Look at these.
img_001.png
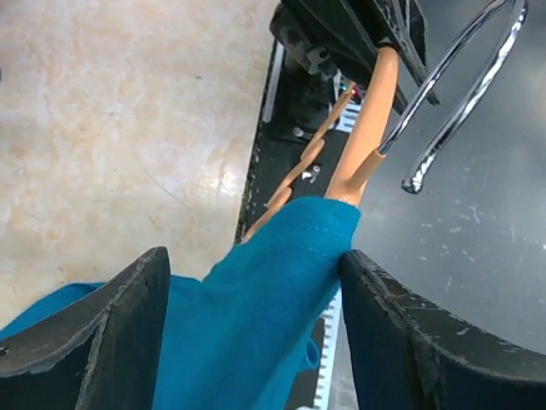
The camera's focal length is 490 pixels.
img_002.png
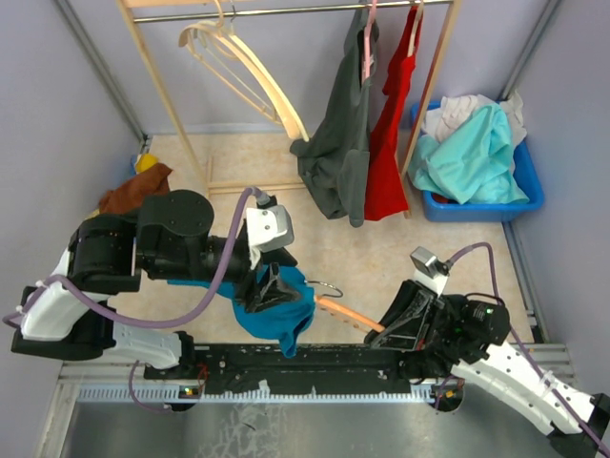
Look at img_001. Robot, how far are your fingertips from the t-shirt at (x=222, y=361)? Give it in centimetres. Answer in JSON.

{"answer_cm": 3.0}

